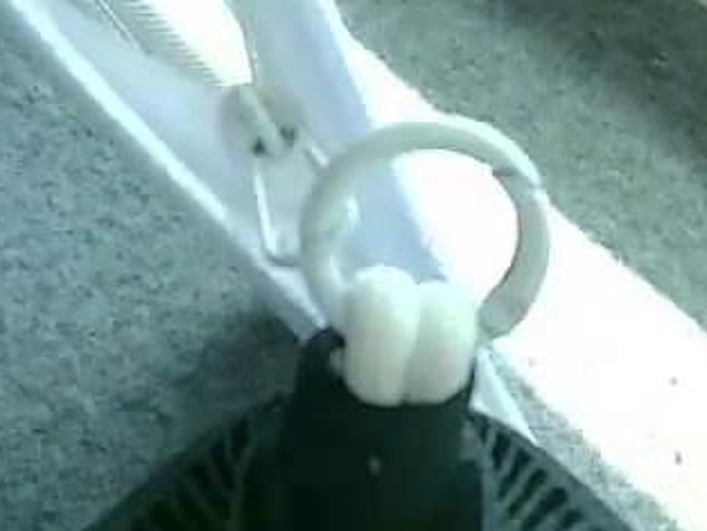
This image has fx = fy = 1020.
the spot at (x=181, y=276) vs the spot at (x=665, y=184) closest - the spot at (x=181, y=276)
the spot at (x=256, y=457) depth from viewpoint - 11.6 centimeters
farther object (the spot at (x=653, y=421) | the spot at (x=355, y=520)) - the spot at (x=653, y=421)
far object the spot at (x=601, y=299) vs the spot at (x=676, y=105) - the spot at (x=676, y=105)
